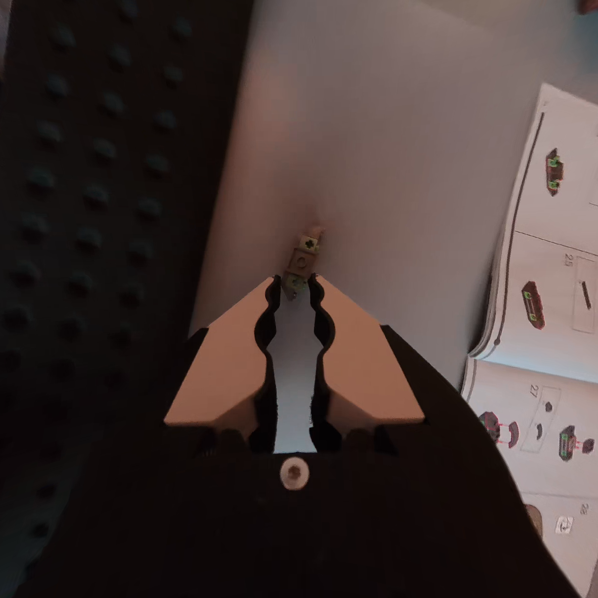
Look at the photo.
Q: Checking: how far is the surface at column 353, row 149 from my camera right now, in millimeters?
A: 158 mm
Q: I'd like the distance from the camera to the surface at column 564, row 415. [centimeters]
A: 19.8 cm
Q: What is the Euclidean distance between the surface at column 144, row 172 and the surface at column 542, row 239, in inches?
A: 10.2 in
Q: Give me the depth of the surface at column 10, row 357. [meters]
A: 0.122 m
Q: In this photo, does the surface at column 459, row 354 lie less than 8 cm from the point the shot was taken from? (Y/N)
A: N
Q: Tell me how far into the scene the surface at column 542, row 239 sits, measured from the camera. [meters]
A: 0.181 m
